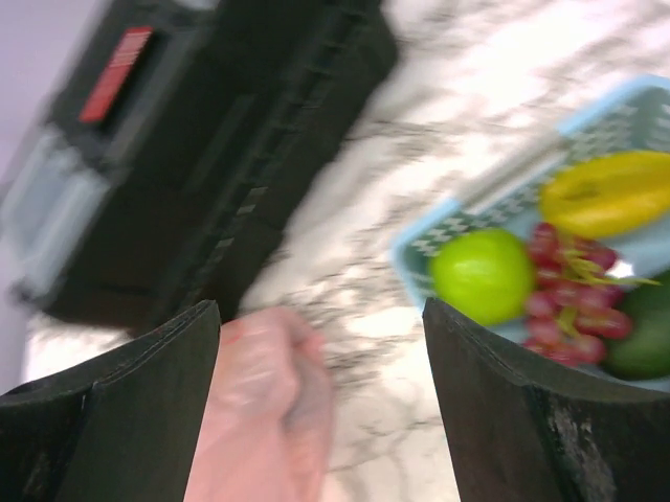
> Is point (25, 89) more in the foreground than point (209, 333)? Reply YES or NO.
NO.
> camera distance: point (385, 357) less than point (474, 246)? Reply YES or NO.
NO.
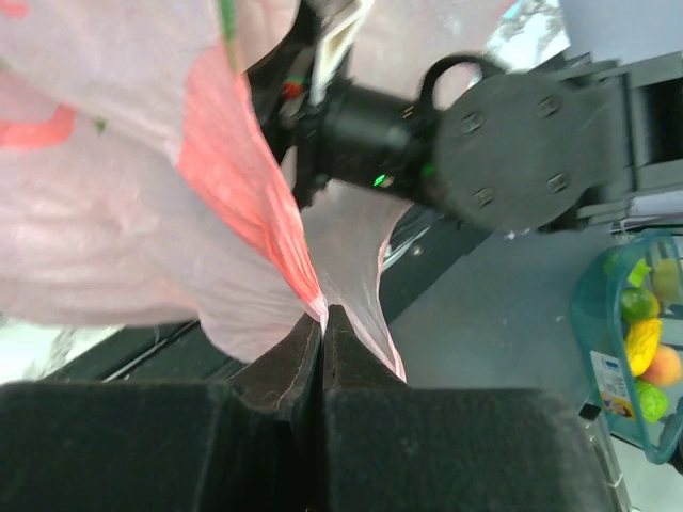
> Is point (658, 27) more in the foreground than point (16, 285)? Reply YES or NO.
NO.
> camera distance: point (511, 287) less than point (556, 486)? Reply YES or NO.
NO.
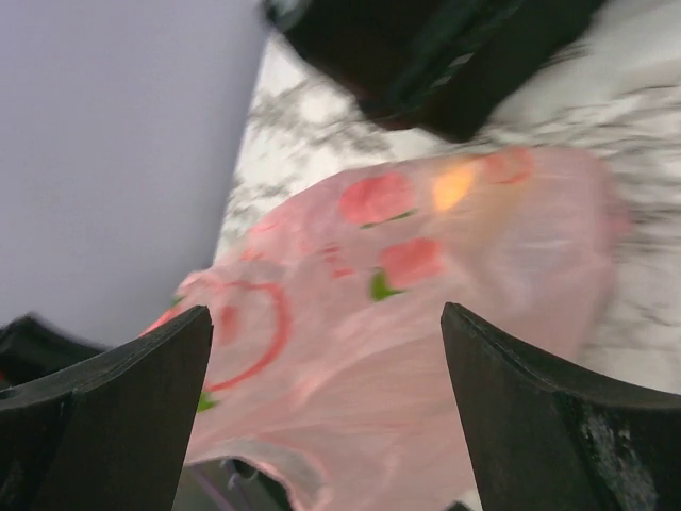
> Is point (144, 147) more in the foreground than point (258, 230)? Reply YES or NO.
NO.
> camera distance: point (511, 468) less than point (364, 447)? Reply YES or NO.
YES.
